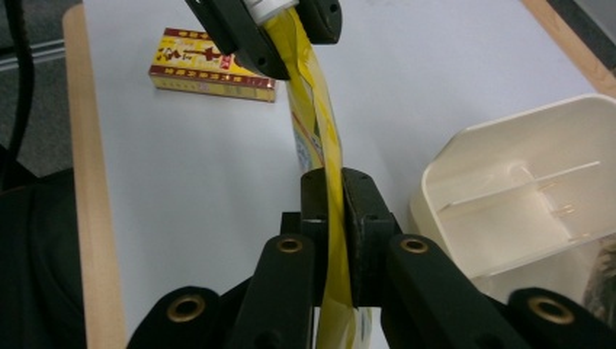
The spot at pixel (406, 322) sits 6.3cm from the camera.
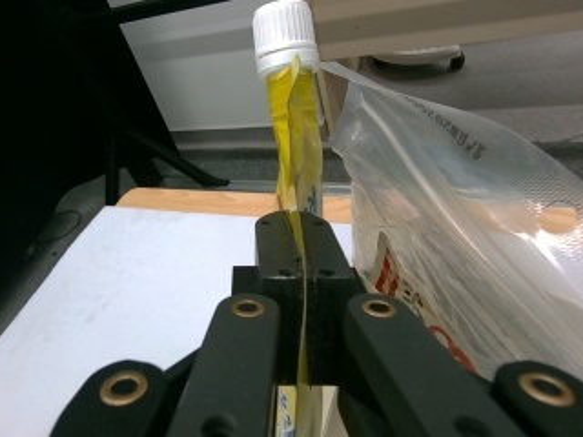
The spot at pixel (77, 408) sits 4.8cm from the camera.
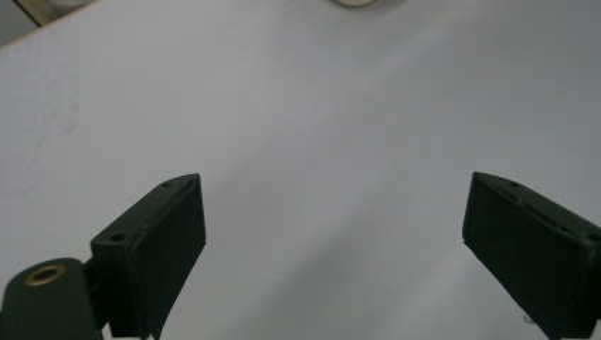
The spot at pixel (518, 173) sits 16.1cm from the camera.
